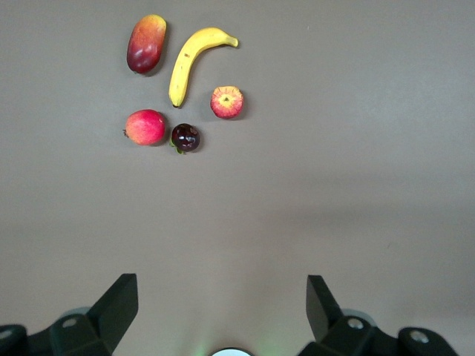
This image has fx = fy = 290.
Query: the apple at 226,98, width
Answer in centimetres. Round it.
Result: ~6 centimetres
